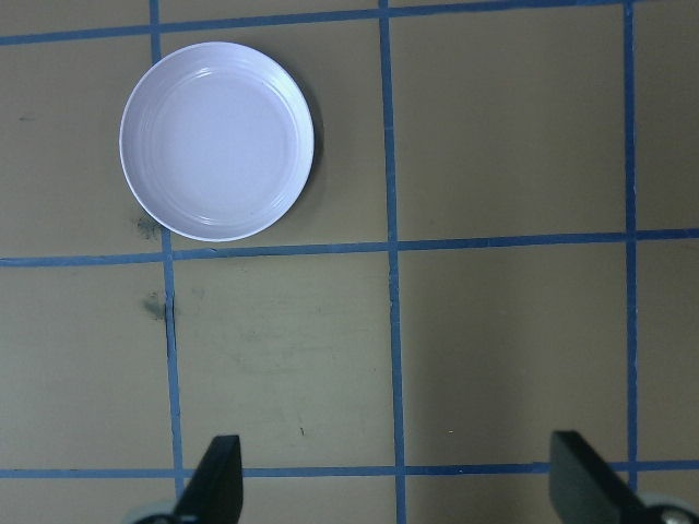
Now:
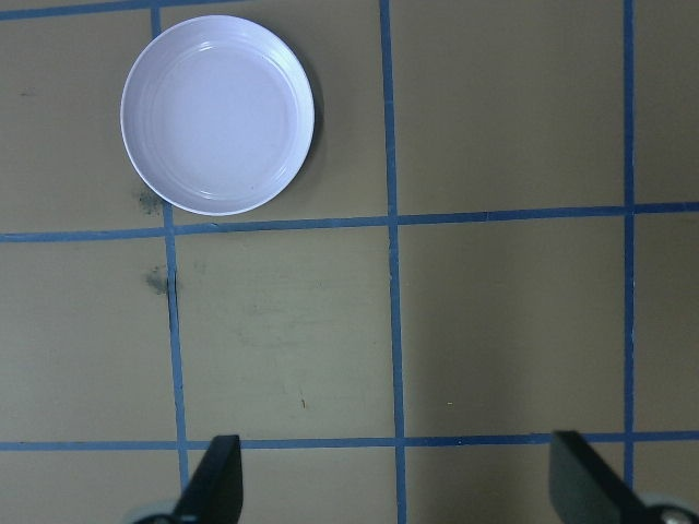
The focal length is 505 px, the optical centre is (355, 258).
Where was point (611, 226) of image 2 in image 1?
[612, 253]
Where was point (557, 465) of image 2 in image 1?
on the gripper
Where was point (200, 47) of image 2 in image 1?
[199, 73]
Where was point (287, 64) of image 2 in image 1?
[287, 91]
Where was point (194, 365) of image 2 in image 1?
[192, 391]
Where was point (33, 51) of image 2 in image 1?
[32, 76]
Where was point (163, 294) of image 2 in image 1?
[160, 319]
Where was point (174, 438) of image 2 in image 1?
[170, 466]
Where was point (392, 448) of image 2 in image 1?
[392, 477]
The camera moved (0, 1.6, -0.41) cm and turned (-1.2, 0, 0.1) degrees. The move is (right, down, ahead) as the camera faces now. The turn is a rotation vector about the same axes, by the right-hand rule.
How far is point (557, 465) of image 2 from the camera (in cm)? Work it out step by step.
In image 1: it moves with the camera, so can't triangulate
Estimated depth ≈ 14.0 cm
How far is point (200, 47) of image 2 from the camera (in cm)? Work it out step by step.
In image 1: (199, 73)
Lens distortion: small
Corrected for the turn = (199, 73) rotated by (1.2, 0, -0.1) degrees = (197, 61)
Parallax in y = 61 - 47 = 14 px
Pixels from centre = 61 - 258 = -197 px
Depth = (focal length * move down - pixels from centre * move ahead) / parallax = (505 * 1.6 - (-197) * (-0.41)) / 14 = (808 - 80.77) / 14 = 727.23 / 14 = 51.9 cm
